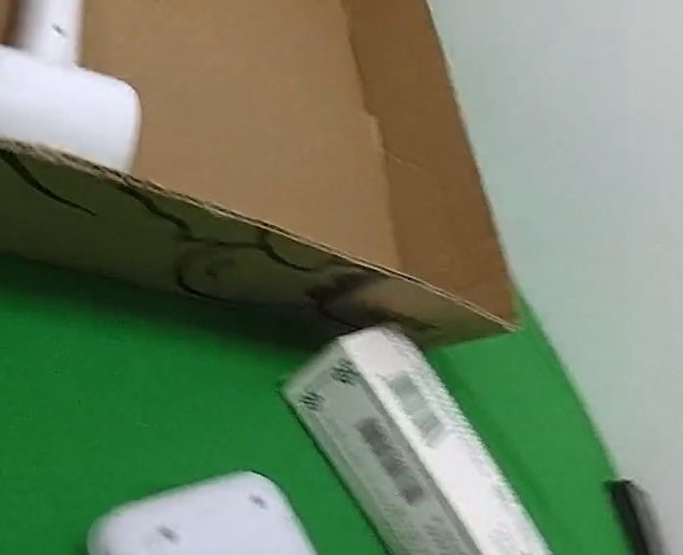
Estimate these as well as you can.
1. Please report the distance between the lens and the point at (279, 99). [centimetres]
About 33.3 centimetres
2. how far away is the point at (362, 379) from the camera in this shot
[centimetres]
About 22.3 centimetres
3. Can you tell me which is farther away, the point at (567, 457) or the point at (492, 457)?
The point at (567, 457)
4. Could you tell me how far apart the point at (279, 99) and the point at (599, 276) really are, in centimetres?
About 49.4 centimetres
5. Quick one: depth of the point at (180, 230), in centimetres?
About 17.5 centimetres
6. Length of the straight line joining the point at (362, 379) and the point at (614, 467), in centimetres?
About 51.0 centimetres
